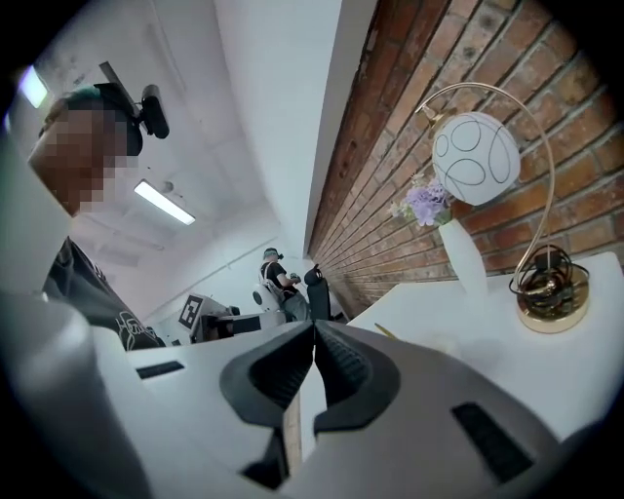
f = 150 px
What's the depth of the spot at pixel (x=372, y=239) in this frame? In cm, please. 74.7
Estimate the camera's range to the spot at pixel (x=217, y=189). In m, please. 2.313
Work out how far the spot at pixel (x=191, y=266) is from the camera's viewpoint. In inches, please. 108.6
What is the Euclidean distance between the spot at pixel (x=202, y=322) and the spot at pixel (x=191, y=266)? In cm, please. 368.6
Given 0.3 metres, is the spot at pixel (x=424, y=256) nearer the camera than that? no
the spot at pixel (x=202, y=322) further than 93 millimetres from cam yes
